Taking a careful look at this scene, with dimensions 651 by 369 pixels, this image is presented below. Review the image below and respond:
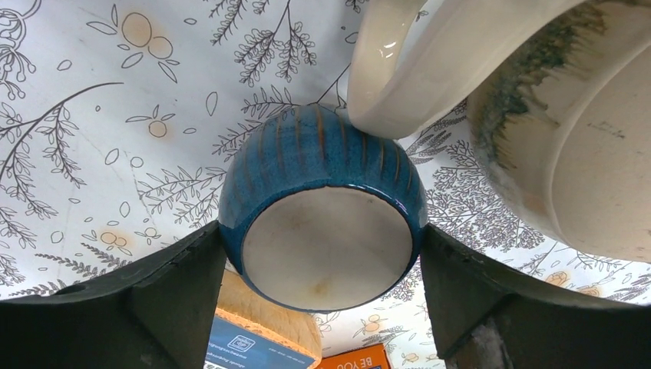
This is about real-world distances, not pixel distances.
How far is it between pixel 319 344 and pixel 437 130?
0.524ft

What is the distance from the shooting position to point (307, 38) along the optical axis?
13.8 cm

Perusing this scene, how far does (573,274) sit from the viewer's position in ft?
0.79

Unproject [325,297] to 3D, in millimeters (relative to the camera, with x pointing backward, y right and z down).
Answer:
(-134, -1, 44)

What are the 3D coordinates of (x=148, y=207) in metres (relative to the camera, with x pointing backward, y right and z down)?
(-0.177, -0.096, 0.011)

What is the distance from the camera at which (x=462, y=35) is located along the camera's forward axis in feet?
0.20

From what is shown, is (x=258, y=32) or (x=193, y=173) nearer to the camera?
(x=258, y=32)

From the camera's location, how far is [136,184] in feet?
0.55

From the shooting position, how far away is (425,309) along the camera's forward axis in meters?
0.25

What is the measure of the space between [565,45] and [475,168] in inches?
3.58

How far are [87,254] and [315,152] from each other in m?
0.17

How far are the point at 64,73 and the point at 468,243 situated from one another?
0.23 metres

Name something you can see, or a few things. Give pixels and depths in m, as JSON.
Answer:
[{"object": "blue ribbed mug", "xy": [322, 146], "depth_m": 0.110}, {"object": "sponge", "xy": [269, 319], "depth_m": 0.199}]

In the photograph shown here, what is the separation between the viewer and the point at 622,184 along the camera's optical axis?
8.9 centimetres

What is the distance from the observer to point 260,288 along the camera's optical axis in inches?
5.08

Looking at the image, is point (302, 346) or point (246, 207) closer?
point (246, 207)

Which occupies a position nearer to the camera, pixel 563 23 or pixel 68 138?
pixel 563 23

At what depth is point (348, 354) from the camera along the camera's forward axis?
266 mm
